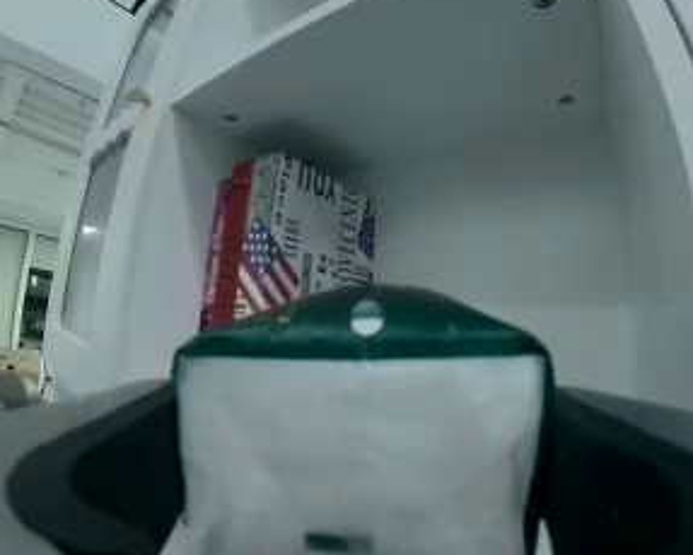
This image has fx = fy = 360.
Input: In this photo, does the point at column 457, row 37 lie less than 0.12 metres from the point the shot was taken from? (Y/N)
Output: N
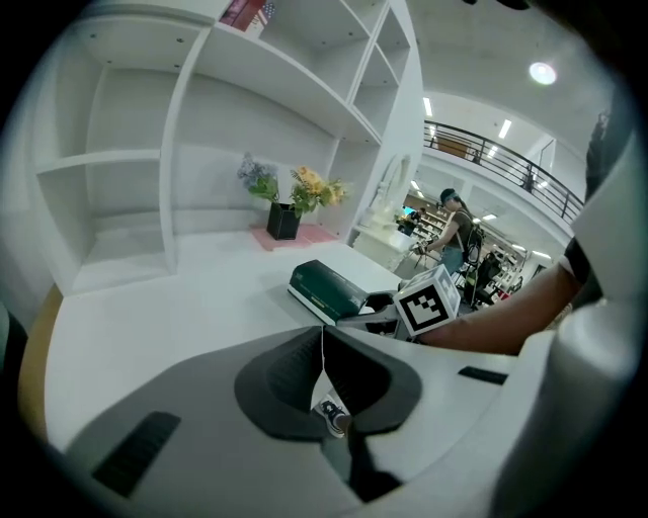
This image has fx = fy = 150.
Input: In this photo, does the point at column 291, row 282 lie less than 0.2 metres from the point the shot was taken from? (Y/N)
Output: N
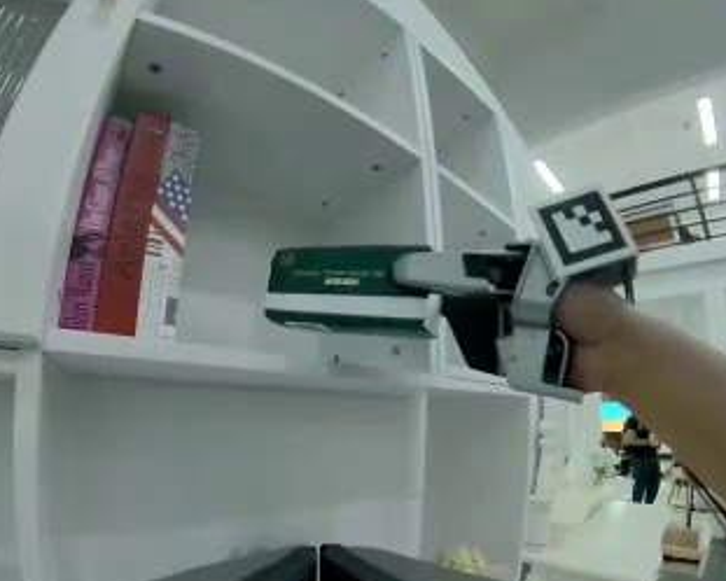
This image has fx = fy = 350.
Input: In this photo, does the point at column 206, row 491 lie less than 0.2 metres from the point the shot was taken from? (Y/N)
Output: N
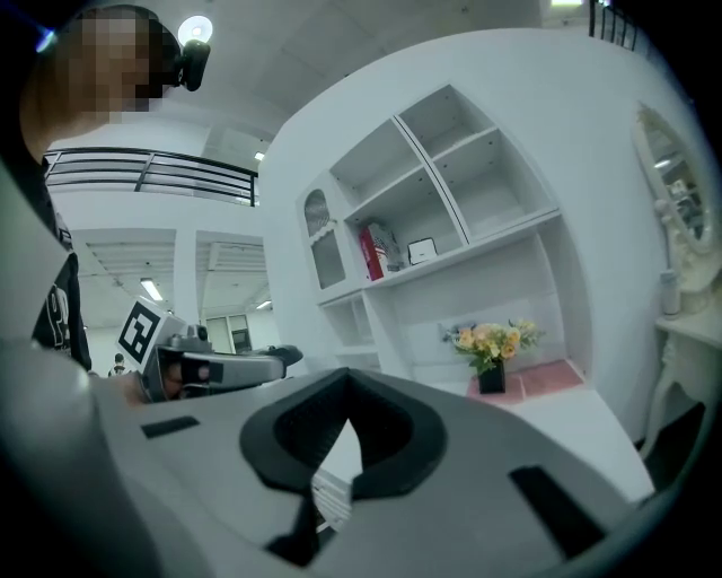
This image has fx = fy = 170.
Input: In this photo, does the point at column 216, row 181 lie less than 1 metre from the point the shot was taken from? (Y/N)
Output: N
